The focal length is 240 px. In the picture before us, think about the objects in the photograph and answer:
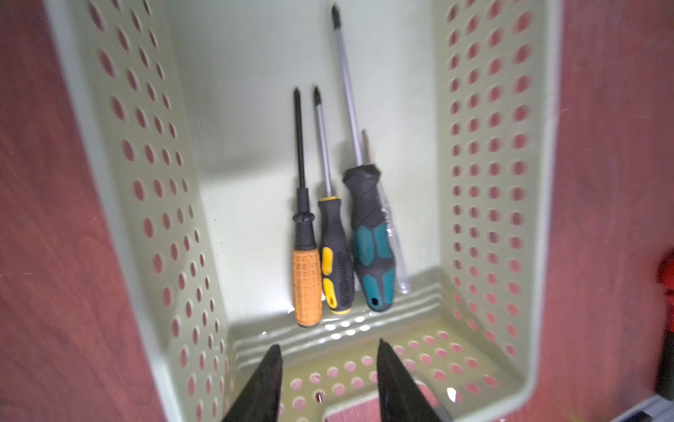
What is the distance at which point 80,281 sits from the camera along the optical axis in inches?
6.30

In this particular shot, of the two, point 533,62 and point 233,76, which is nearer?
point 533,62

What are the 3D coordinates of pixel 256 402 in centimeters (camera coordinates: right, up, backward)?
(-2.1, -4.8, -6.5)

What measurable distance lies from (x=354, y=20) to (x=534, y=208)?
0.559 ft

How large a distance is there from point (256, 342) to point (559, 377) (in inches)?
15.03

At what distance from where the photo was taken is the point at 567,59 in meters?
0.228

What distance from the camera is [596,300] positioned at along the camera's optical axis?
0.966 ft

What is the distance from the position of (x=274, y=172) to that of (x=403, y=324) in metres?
0.177

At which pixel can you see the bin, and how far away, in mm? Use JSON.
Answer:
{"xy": [484, 146], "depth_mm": 160}

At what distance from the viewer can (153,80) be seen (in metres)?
0.129

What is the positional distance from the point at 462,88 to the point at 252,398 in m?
0.206

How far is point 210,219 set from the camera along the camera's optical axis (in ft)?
0.561

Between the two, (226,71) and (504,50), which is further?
(226,71)

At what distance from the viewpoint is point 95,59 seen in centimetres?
9.2

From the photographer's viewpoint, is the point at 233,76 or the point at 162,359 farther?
the point at 233,76

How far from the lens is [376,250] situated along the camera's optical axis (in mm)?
175

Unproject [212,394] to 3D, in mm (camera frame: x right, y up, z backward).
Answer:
(-73, -101, -143)

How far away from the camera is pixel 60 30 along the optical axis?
0.264 feet
